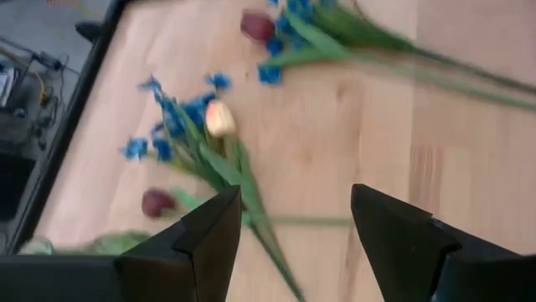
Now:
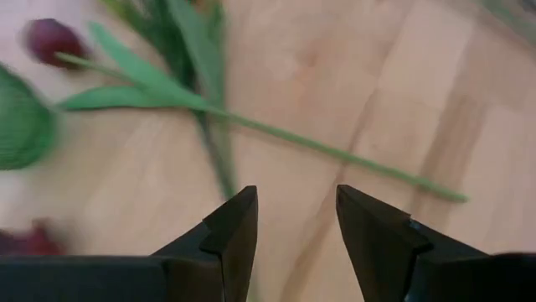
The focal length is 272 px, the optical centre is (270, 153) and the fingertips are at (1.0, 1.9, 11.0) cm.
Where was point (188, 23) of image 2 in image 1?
[223, 170]
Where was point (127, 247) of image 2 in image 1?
out of view
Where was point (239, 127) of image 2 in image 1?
[278, 226]
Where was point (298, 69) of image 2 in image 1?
[302, 167]
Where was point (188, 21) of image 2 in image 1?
[223, 170]
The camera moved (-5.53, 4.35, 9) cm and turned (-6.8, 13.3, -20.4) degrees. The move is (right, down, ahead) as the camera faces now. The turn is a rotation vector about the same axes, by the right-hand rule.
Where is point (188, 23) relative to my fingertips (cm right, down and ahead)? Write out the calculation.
Same point in image 1: (223, 170)
Lens distortion: small
Corrected for the turn = (223, 170) rotated by (6.8, -13.3, 20.4) degrees = (158, 108)
Disparity in y = 108 - 23 = 85 px
Pixels from centre = 108 - 153 = -45 px
Depth = (focal length × move down - pixels from centre × move ahead) / disparity = (272 × 4.35 - (-45) × 9) / 85 = (1183.2 - (-405)) / 85 = 1588.2 / 85 = 18.7 cm
Right of the camera = (x - centre x) × depth / focal length = (188 - 270) × 18.7 / 272 = -5.6 cm
Down from the camera = (y - centre y) × depth / focal length = (23 - 153) × 18.7 / 272 = -8.9 cm
Offset = (right, down, depth) - fingertips = (-5.6, -8.9, 18.7) - (1.0, 1.9, 11.0) = (-6.6, -10.8, 7.7) cm
Between the fingers? no
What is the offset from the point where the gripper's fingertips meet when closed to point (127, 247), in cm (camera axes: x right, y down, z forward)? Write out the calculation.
Same point in image 1: out of view, so can't triangulate
Estimated depth ≈ 17.1 cm
Right of the camera = (x - centre x) × depth / focal length = (127 - 270) × 17.1 / 272 = -9.0 cm
Down from the camera = (y - centre y) × depth / focal length = (247 - 153) × 17.1 / 272 = 5.9 cm
Offset = (right, down, depth) - fingertips = (-9.0, 5.9, 17.1) - (1.0, 1.9, 11.0) = (-10.0, 4.0, 6.1) cm
Between the fingers? no
